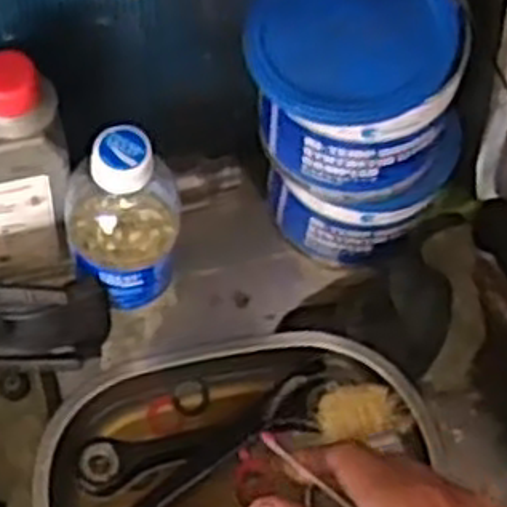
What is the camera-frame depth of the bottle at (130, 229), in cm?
58.3
